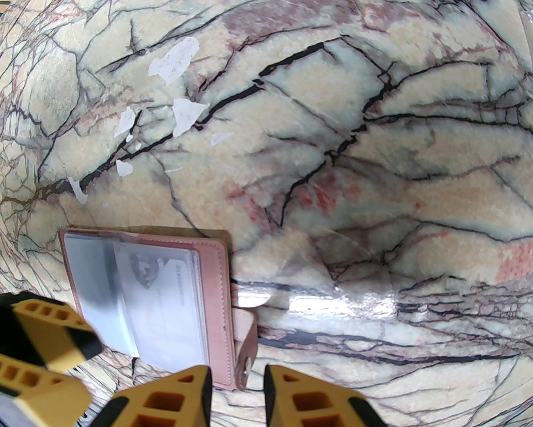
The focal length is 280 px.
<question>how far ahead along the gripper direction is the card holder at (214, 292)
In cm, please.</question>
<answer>~5.3 centimeters</answer>
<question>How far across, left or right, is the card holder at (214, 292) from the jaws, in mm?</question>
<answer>16 millimeters to the left</answer>
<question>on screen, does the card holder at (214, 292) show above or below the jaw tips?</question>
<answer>above</answer>
